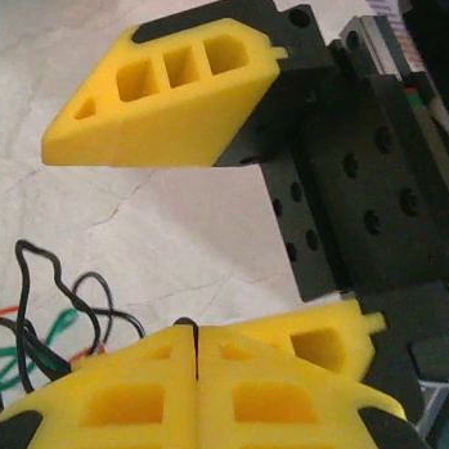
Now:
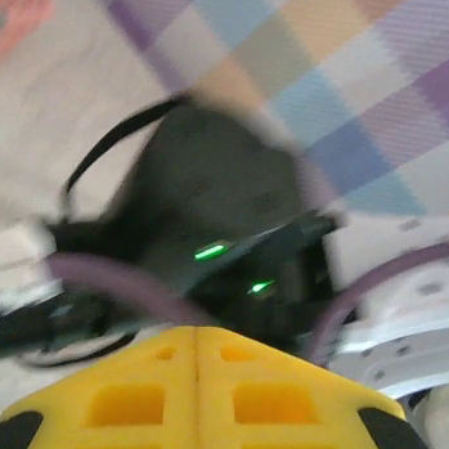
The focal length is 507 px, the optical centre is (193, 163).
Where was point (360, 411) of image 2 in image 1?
on the gripper
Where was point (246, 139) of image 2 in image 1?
moved
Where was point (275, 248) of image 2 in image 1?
moved
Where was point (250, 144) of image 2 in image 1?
moved
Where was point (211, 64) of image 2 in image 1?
out of view
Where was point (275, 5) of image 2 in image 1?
out of view
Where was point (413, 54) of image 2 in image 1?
out of view
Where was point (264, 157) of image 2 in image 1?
moved
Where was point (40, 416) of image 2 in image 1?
on the gripper
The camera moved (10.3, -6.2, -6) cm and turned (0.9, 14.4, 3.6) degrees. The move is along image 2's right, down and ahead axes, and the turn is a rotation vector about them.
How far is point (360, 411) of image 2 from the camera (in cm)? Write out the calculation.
Same point in image 1: it moves with the camera, so can't triangulate
Depth: about 6.3 cm
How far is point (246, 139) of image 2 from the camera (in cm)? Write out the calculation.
Same point in image 1: it moved, so can't triangulate
Depth: about 18.9 cm
